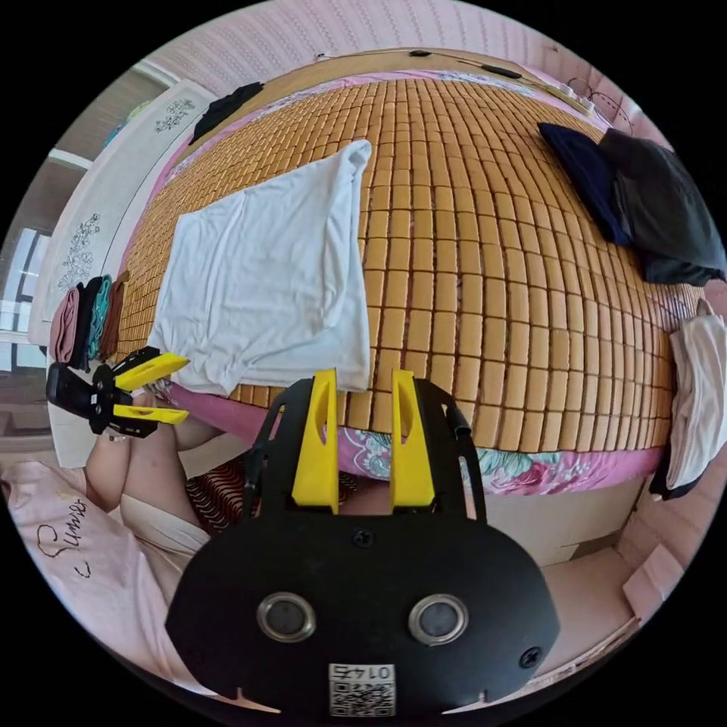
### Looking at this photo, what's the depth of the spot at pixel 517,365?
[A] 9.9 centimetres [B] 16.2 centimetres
[B] 16.2 centimetres

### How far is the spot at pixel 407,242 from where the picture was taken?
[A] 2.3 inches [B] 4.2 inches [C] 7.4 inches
[C] 7.4 inches

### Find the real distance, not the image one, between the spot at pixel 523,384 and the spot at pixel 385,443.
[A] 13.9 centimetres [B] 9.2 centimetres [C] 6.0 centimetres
[A] 13.9 centimetres

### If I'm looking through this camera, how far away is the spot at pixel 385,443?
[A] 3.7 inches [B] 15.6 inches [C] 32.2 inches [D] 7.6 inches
[D] 7.6 inches

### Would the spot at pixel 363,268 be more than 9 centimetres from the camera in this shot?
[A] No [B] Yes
[B] Yes

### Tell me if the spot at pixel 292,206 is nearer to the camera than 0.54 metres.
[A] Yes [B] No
[A] Yes

